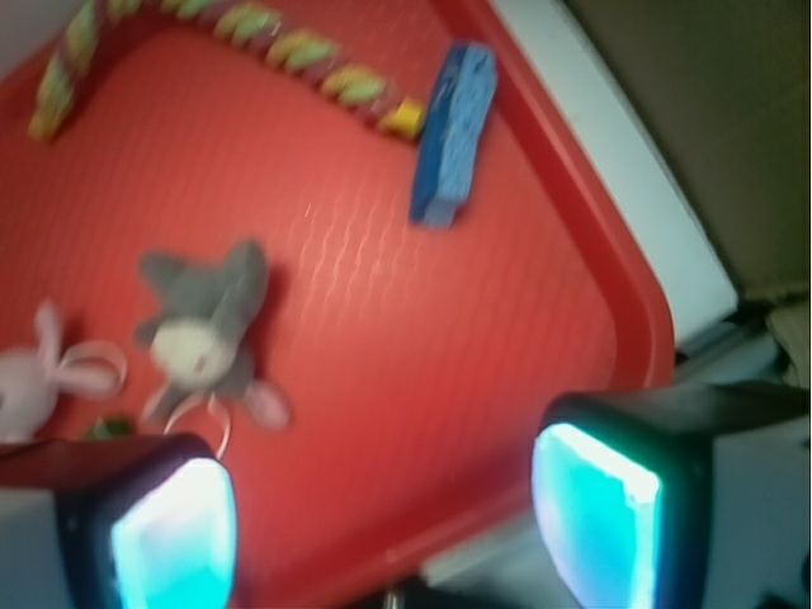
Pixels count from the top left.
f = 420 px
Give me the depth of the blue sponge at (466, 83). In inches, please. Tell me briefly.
The camera sees the blue sponge at (466, 83) at a depth of 7 in.
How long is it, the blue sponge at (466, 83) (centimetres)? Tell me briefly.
End to end, the blue sponge at (466, 83) spans about 8 cm.
